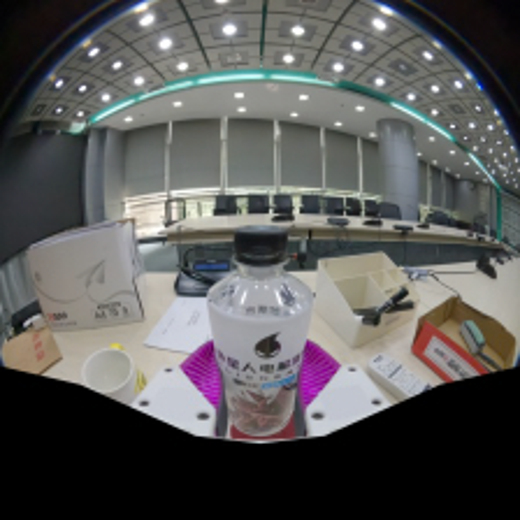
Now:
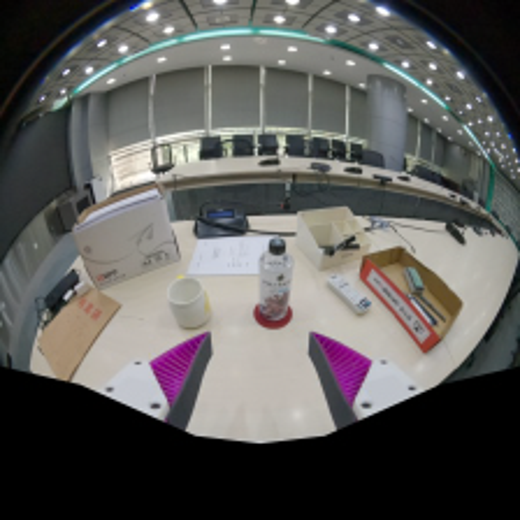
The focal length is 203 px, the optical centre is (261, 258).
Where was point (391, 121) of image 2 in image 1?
[403, 168]
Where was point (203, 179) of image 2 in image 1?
[209, 234]
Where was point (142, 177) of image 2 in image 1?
[155, 230]
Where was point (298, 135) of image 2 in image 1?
[312, 196]
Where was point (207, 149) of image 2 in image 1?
[221, 208]
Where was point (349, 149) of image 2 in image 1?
[363, 207]
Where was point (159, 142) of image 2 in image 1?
[173, 196]
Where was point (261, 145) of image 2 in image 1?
[276, 205]
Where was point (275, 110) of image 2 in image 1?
[289, 168]
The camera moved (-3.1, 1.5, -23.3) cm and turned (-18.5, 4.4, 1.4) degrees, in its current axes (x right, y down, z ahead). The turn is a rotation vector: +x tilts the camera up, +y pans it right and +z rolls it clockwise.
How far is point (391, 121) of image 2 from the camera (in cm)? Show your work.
Match in image 1: (403, 168)
Lens distortion: too large to triangulate
Depth: about 282.9 cm
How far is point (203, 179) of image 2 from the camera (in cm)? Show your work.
Match in image 1: (209, 234)
Lens distortion: too large to triangulate
Depth: about 170.5 cm
